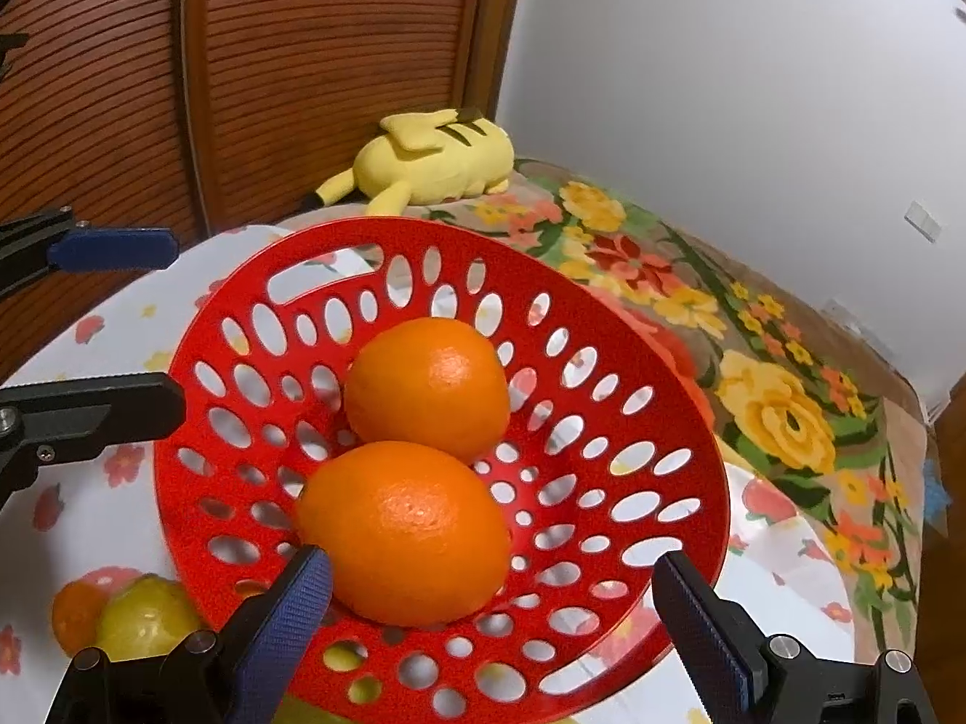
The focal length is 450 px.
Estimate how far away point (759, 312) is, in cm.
93.8
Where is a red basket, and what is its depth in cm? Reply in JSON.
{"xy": [606, 472], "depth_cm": 22.1}
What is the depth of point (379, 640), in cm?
15.7
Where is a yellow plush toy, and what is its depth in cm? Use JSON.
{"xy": [445, 154], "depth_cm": 82.2}
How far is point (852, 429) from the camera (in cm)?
75.7
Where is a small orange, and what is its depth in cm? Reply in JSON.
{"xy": [413, 535], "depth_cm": 15.0}
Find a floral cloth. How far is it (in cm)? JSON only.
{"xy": [796, 400], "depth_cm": 77.5}
